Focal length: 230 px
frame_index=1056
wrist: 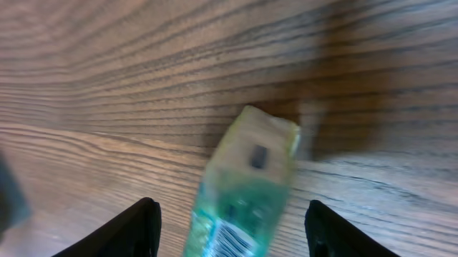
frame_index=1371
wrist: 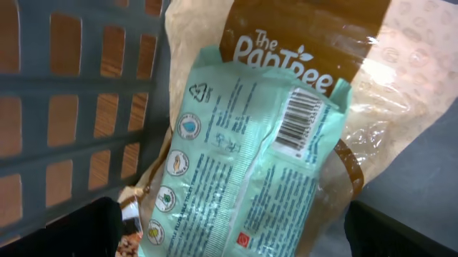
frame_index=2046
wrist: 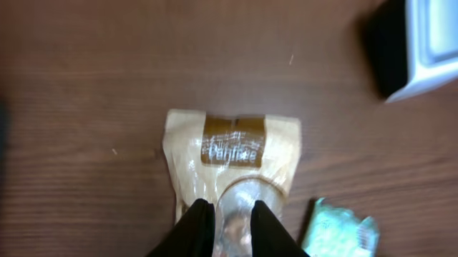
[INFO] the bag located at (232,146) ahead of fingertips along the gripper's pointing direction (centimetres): 15
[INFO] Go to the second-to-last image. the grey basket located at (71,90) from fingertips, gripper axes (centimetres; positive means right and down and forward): (-7, -4, +4)
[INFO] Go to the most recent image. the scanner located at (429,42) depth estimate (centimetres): 24
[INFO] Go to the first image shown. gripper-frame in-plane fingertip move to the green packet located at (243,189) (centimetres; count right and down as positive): (+1, -1)
